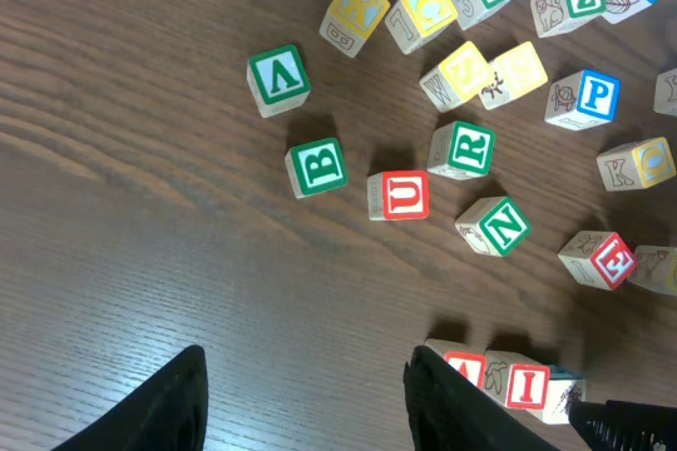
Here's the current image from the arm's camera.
- Seen from behind a backlit sign showing this photo, does the wooden cube at column 636, row 164 appear to the left or right of the block at column 492, row 224?
= left
- Is a small rightward camera yaw a good way to centre the wooden cube at column 636, row 164?
= yes
- Which half of the picture (left or right) would you mask so that the block at column 492, row 224 stays visible?
= left
